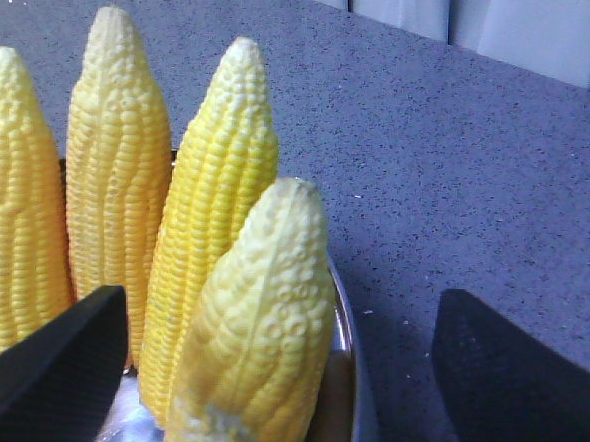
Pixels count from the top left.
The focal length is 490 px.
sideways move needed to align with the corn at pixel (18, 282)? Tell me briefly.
It comes to 0.118m to the left.
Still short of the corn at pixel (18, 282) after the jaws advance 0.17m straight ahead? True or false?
false
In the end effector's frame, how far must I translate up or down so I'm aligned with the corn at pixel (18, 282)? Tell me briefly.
It's 0.042m down in the gripper's frame.
